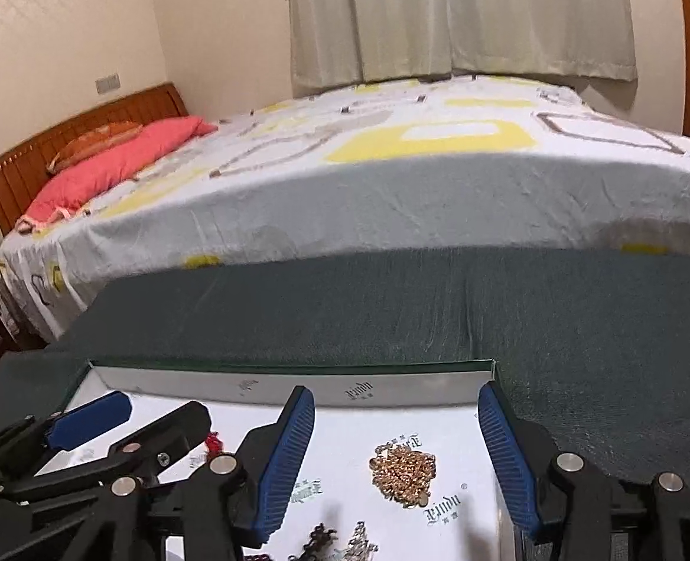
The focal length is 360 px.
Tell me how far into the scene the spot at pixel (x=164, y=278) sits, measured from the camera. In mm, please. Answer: roughly 487 mm
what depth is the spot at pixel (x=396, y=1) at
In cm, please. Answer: roughly 127.8 cm
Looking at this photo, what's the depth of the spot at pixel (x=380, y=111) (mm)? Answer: roughly 783 mm
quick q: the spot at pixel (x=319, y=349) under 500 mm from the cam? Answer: yes
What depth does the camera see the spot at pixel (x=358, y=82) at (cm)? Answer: roughly 158.9 cm
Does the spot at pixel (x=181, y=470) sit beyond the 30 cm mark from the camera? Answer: no
